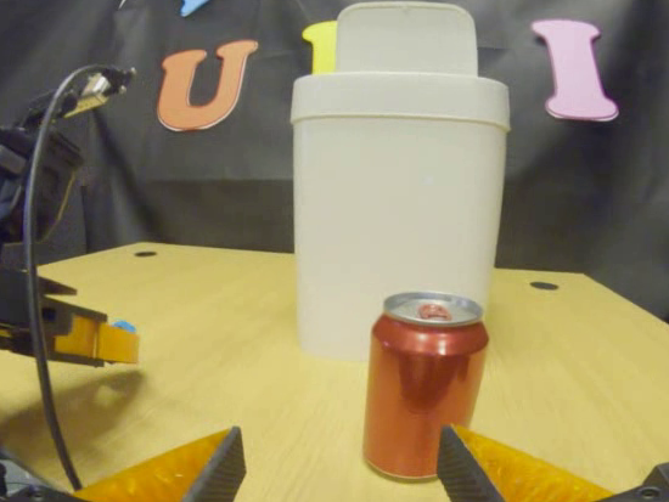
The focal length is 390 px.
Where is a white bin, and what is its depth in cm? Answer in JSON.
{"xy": [397, 118], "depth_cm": 30.2}
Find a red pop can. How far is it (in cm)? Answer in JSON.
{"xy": [429, 331], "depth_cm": 18.5}
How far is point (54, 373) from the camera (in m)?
0.276
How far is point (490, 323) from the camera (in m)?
0.474
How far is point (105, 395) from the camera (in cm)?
26.0
